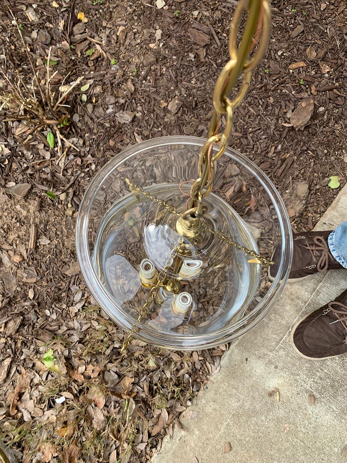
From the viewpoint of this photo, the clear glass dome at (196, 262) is 57 cm away.
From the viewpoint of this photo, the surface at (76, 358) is 82 cm away.
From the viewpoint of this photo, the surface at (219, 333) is 60 cm away.
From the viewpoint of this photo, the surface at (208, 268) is 59 cm away.
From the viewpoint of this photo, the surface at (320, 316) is 85 cm away.
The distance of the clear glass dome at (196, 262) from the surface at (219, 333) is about 11 cm.
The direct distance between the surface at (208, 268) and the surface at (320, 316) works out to 37 cm.
